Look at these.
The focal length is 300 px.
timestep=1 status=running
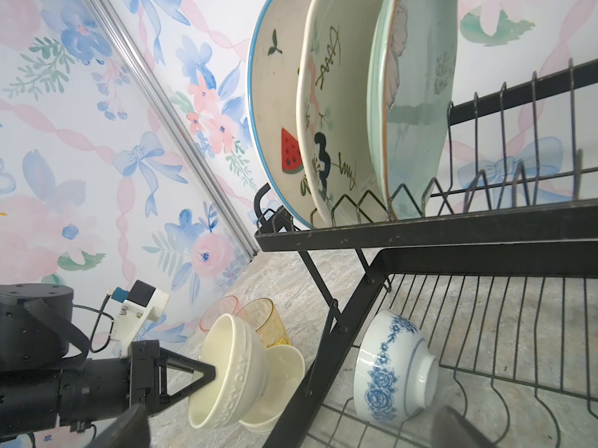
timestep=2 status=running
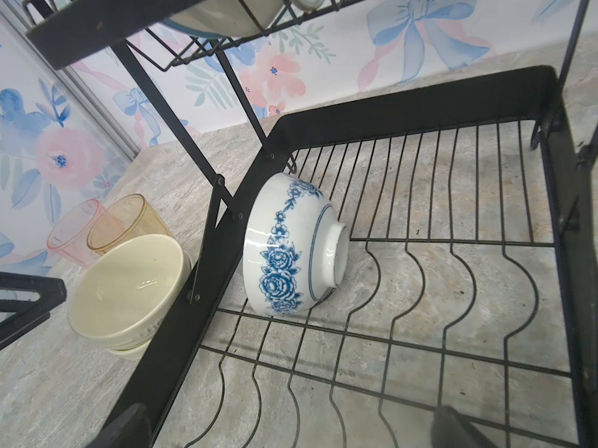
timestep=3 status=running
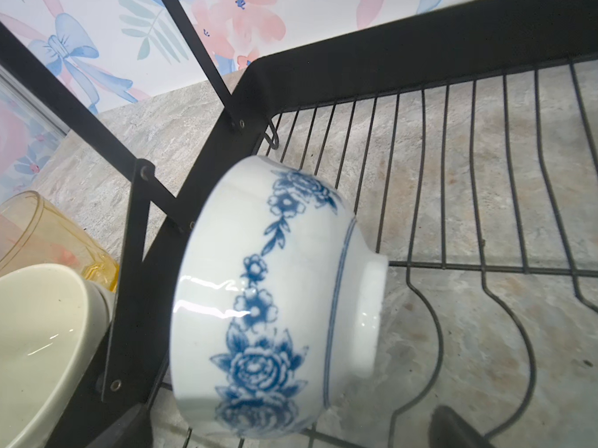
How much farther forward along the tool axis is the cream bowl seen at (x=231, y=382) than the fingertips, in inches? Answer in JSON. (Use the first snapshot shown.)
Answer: {"value_in": 5.7}
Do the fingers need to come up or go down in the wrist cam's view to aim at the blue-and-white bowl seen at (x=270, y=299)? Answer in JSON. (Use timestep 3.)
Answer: {"value": "up"}
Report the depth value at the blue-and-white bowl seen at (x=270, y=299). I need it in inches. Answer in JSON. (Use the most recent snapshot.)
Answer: {"value_in": 3.3}
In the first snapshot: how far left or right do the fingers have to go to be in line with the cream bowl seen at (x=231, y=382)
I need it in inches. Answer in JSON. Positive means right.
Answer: {"right_in": -2.2}
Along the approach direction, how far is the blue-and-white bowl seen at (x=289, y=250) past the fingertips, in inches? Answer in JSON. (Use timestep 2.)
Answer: {"value_in": 4.8}
